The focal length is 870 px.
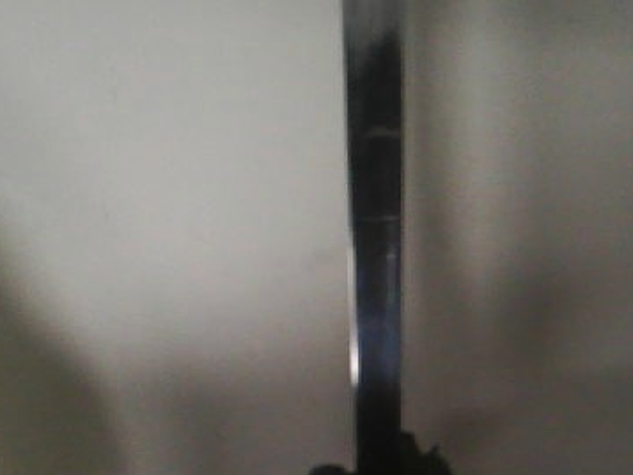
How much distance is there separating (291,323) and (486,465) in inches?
1.46

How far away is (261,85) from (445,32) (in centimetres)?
2.8

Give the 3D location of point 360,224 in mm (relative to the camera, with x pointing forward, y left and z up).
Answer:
(120, -6, 2)

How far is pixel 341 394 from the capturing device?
0.133m

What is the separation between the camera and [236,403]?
135 millimetres

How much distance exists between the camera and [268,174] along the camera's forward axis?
13.1cm

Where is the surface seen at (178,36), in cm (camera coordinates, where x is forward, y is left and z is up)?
(13.1, 2.0, 2.9)

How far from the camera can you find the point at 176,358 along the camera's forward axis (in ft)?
0.445

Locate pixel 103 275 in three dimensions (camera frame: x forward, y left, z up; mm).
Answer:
(136, 32, -6)

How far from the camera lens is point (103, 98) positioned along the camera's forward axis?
13.3 cm

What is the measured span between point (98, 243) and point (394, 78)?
52 millimetres

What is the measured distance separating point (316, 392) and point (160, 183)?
40 millimetres

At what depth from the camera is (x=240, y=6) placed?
0.425 feet

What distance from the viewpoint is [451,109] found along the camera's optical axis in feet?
0.417

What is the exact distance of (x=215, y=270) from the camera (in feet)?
0.439

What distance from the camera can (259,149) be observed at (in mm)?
131

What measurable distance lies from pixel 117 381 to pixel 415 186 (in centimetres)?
5.5
